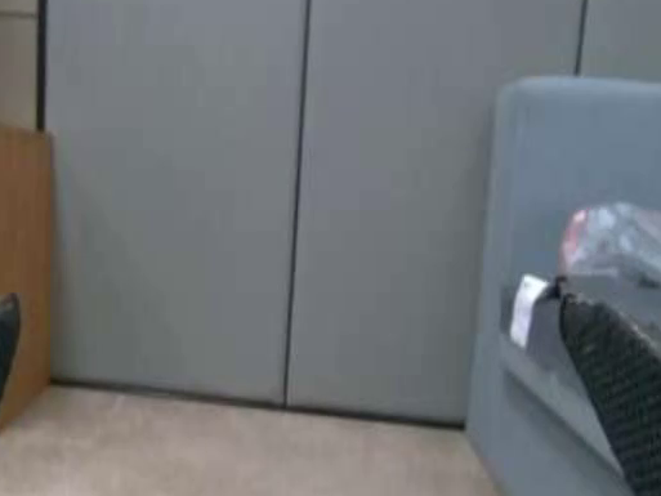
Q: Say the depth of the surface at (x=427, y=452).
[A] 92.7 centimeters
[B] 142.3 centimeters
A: B
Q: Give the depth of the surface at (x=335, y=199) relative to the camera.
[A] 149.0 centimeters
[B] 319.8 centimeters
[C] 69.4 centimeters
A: A
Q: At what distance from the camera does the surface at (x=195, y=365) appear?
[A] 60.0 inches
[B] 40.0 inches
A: A
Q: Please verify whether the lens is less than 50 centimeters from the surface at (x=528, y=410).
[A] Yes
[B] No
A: B
